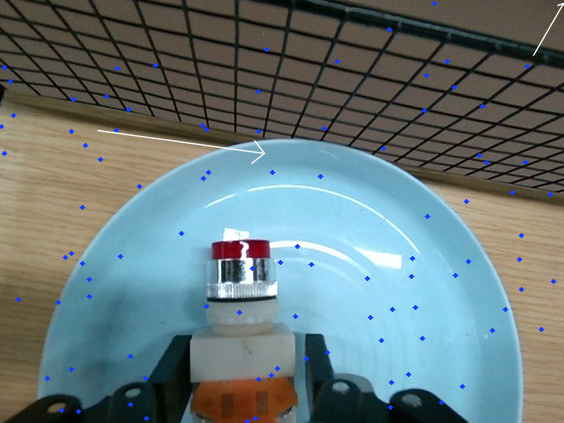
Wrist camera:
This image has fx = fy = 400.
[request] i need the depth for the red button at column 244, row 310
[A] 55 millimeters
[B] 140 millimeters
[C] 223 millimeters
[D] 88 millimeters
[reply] B
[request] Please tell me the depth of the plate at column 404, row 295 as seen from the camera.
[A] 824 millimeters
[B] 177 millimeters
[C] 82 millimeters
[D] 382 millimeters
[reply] B
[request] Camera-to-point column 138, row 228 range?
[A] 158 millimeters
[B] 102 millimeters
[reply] A
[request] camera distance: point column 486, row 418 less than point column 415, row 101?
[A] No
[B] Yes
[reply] B
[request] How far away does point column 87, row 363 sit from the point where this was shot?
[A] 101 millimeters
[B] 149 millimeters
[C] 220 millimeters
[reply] B
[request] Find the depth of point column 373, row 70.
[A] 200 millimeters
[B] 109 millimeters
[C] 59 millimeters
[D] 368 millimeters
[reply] D
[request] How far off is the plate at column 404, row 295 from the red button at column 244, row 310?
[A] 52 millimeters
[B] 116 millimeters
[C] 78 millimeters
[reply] C
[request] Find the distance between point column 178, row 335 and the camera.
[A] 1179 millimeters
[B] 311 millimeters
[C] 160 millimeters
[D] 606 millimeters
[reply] C
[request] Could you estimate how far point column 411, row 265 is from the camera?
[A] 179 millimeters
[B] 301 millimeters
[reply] A
